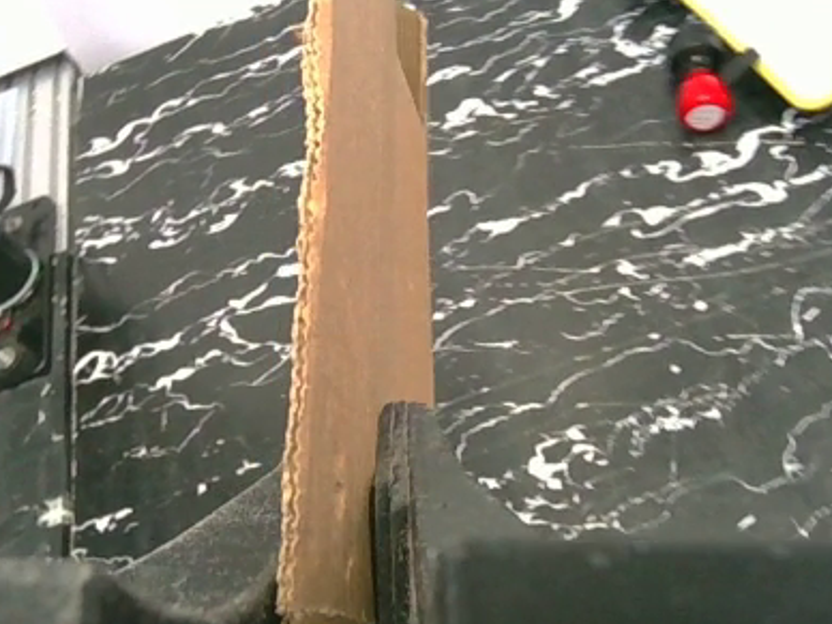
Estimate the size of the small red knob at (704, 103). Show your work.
Real size ≈ 4.2 cm
Edges: (704, 71), (704, 131)
Size in pixels = 131 - 71 = 60 px
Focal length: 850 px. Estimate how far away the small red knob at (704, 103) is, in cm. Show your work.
Distance from the camera = focal length · real size / size in pixels = 850 · 4.2 / 60 = 59.5 cm
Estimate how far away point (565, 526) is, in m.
0.482
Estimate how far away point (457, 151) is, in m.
0.666
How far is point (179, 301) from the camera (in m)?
0.659
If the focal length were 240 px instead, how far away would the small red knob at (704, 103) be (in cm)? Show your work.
Distance from the camera = focal length · real size / size in pixels = 240 · 4.2 / 60 = 16.8 cm
